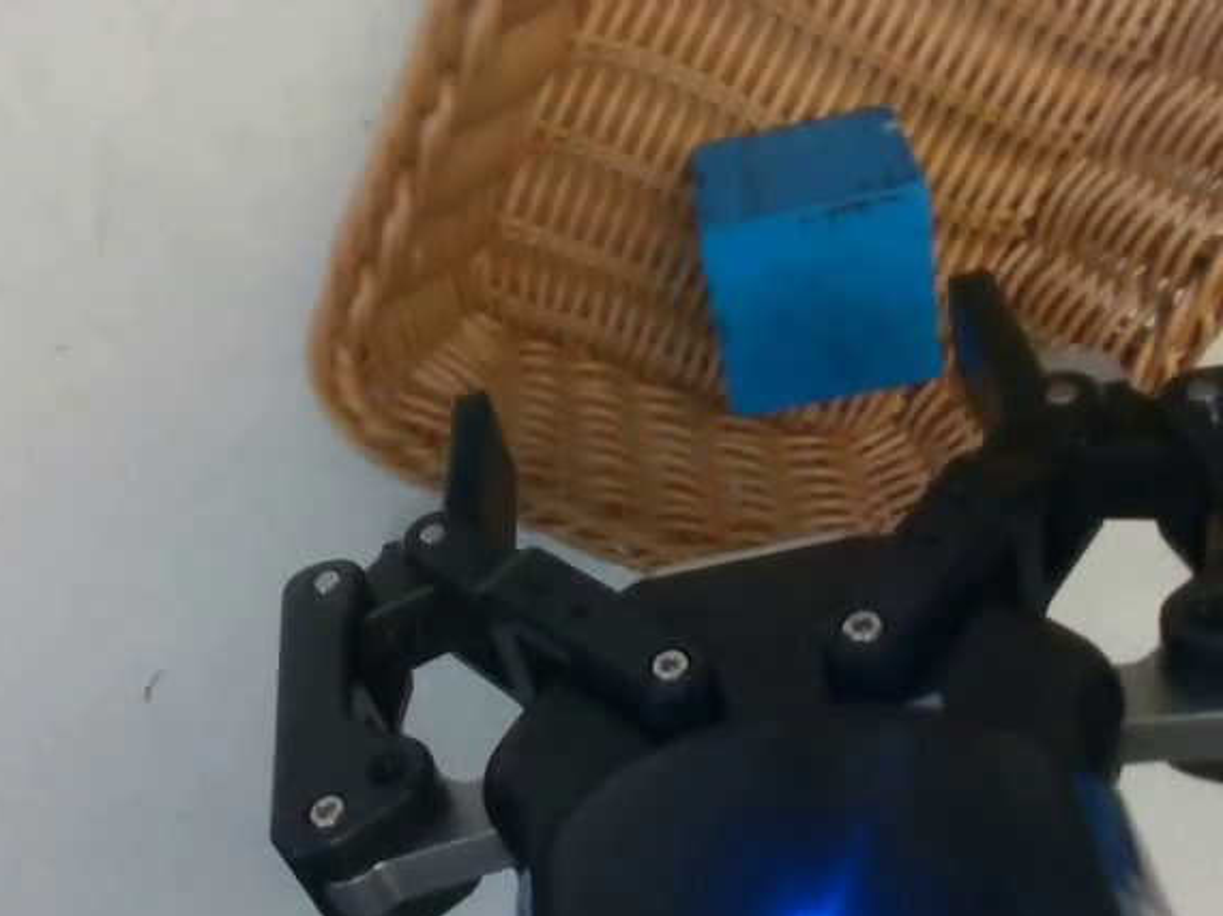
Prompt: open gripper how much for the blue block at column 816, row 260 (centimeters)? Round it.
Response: 5cm

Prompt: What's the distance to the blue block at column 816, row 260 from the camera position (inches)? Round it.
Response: 11in

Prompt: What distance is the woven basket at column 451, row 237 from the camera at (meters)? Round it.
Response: 0.33m

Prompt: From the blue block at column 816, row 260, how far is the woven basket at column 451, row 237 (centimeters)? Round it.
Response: 9cm

